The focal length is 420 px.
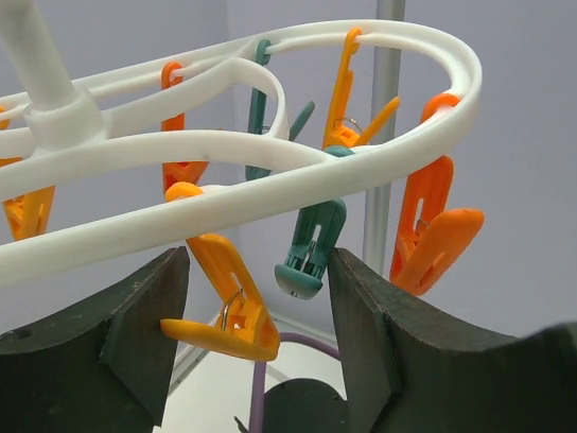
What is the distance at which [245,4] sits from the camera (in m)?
0.562

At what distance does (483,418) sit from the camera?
0.161 feet

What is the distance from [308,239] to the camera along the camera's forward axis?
0.466 feet

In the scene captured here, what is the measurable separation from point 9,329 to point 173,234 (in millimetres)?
417

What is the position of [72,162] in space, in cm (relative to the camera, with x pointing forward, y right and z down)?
(13.5, -7.2, -1.8)

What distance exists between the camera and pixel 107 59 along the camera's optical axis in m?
0.435

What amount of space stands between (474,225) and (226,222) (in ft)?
0.258

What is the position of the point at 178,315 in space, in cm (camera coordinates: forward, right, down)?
(13.4, -3.6, 3.2)

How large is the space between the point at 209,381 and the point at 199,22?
50.8 cm

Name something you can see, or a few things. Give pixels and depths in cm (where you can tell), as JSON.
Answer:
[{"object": "orange clothespin", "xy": [229, 305], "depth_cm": 13.6}, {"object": "teal clothespin", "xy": [312, 252], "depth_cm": 14.4}, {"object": "hanger", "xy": [64, 120]}]

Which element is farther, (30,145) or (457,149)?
(457,149)

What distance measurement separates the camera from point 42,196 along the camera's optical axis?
14.6cm

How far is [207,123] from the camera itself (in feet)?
1.983

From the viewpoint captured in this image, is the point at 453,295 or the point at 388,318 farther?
the point at 453,295

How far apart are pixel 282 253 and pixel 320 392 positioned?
1.485 ft

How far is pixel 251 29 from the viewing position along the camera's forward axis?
57.3cm

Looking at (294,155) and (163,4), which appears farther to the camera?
(163,4)

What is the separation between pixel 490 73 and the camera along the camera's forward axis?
1.527 feet
